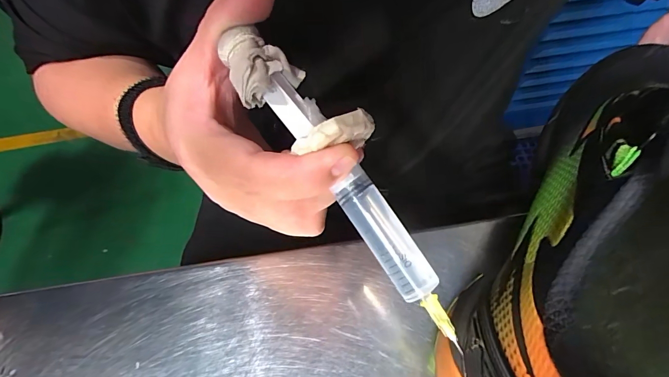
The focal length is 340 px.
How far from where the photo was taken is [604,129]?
0.139m

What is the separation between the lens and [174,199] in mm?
1188

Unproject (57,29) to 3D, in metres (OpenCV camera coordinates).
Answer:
(-0.207, -0.119, 0.256)

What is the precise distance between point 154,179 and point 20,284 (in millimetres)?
484

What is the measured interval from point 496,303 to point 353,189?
0.068m

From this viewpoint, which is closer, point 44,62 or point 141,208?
point 44,62

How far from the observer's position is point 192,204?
1171mm

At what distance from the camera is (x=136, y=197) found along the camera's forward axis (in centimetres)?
118.9

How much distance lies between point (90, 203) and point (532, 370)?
145.4cm

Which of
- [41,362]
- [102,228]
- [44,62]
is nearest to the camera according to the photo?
[41,362]

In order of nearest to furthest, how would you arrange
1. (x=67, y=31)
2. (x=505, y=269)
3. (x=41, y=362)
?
(x=505, y=269) → (x=41, y=362) → (x=67, y=31)

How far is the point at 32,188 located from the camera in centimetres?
127.2

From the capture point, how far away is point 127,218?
45.70 inches

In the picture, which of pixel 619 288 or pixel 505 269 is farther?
pixel 505 269

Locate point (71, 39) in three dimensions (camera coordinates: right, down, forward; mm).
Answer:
(-201, -114, 262)

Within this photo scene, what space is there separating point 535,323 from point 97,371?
20.4 centimetres

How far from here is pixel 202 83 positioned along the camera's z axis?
0.156m

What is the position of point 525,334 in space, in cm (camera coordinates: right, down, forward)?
(5.7, 4.3, 10.2)

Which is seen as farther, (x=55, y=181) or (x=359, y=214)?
(x=55, y=181)

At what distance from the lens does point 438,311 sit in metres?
0.138

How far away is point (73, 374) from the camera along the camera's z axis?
177 mm

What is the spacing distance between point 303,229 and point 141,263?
1.133 metres

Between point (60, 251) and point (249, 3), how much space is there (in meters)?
1.342
